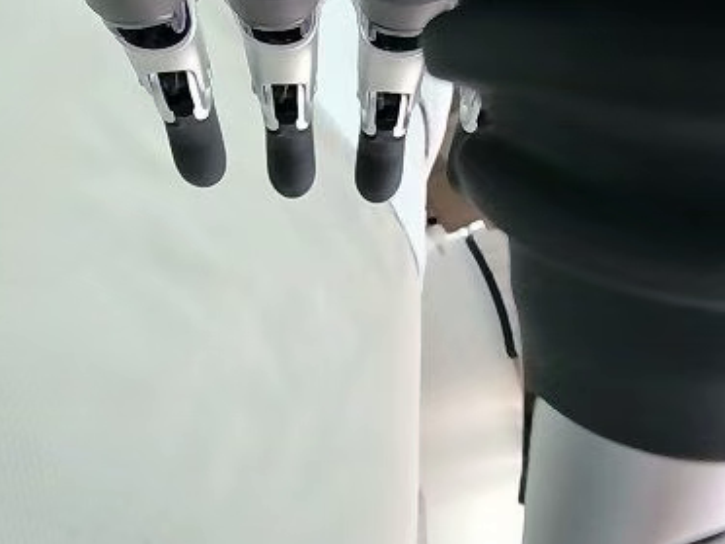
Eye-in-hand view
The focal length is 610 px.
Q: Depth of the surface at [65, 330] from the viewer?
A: About 26.9 cm from the camera.
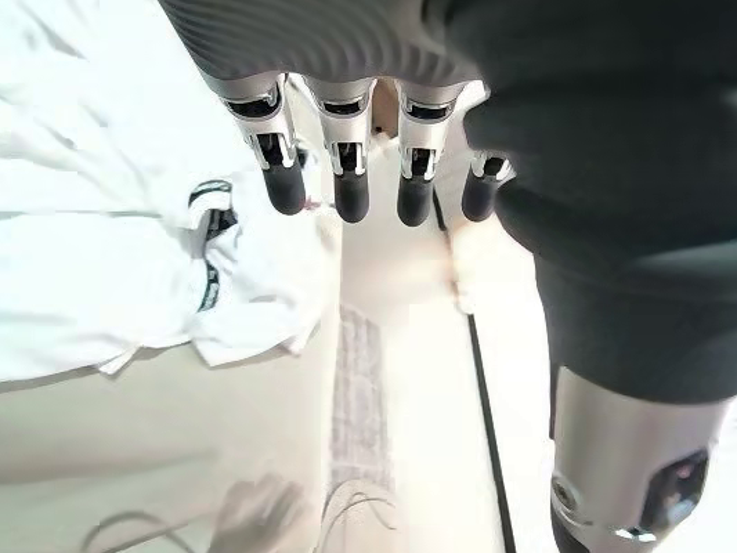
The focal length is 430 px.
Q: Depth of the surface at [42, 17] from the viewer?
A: About 28.3 cm from the camera.
